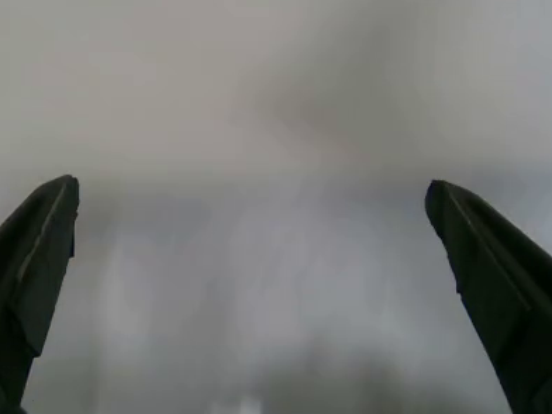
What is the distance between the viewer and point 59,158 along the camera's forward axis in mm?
518

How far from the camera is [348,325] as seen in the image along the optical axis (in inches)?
27.95

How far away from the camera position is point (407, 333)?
66.7 cm

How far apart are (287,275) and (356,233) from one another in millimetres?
134

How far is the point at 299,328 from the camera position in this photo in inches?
29.50

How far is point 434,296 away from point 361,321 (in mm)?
109

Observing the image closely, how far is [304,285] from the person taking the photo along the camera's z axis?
75.6cm

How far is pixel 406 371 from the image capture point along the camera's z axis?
0.66 m

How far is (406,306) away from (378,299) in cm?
4.0

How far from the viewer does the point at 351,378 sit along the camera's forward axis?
0.69 m

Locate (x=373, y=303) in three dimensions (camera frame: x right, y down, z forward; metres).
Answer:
(0.139, 0.140, 0.698)

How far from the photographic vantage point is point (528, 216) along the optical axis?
24.43 inches

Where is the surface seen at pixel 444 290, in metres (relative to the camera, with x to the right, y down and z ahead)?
(0.222, 0.112, 0.652)

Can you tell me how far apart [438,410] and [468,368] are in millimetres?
68

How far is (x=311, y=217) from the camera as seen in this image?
2.522 ft

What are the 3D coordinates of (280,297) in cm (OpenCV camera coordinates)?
(0.6, 14.9, 77.3)

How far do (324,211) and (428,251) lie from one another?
0.17m

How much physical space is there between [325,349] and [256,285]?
0.16m
